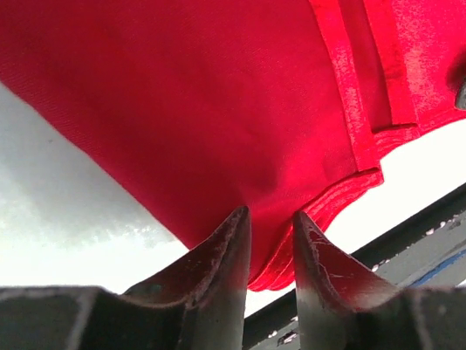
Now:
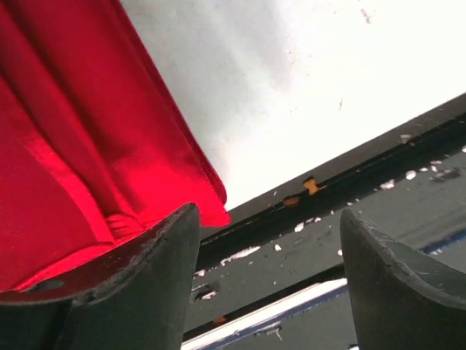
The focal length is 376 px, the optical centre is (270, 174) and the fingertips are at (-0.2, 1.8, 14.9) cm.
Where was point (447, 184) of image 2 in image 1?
[453, 230]
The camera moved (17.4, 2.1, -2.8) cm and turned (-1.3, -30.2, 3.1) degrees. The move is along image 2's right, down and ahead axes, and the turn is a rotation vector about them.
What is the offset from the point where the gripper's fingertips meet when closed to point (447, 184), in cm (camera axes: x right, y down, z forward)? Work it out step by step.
In image 1: (453, 230)
Lens distortion: small
With the camera's turn undone = (453, 230) rotated by (1.3, 30.2, -3.1) degrees = (834, 229)
Shift in x = 834 - 447 = 387 px
Pixels from centre = 834 - 270 = 564 px
Depth = (focal length · move right - pixels from centre · move ahead) / shift = (376 · 17.4 - 564 · (-2.8)) / 387 = (6542.4 - (-1579.2)) / 387 = 8121.6 / 387 = 21.0 cm
Right of the camera = (x - centre x) · depth / focal length = (447 - 270) · 21.0 / 376 = 9.9 cm
Down from the camera = (y - centre y) · depth / focal length = (184 - 174) · 21.0 / 376 = 0.6 cm
Offset = (right, down, depth) - fingertips = (9.9, 0.6, 21.0) - (-0.2, 1.8, 14.9) = (10.1, -1.2, 6.1) cm
Between the fingers? no
